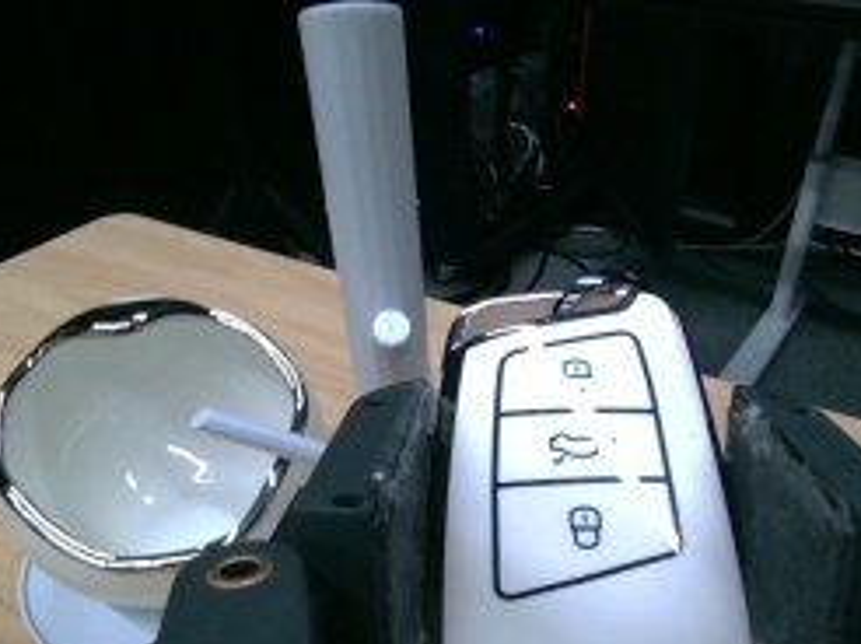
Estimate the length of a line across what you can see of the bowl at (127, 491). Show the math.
Real size ≈ 12.4 cm
Edge pixels: (14, 534), (278, 350)
Apparent size = √((278 - 14)² + (534 - 350)²) = 322 px
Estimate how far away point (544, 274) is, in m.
1.95
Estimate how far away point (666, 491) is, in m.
0.08
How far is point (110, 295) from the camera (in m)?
0.58
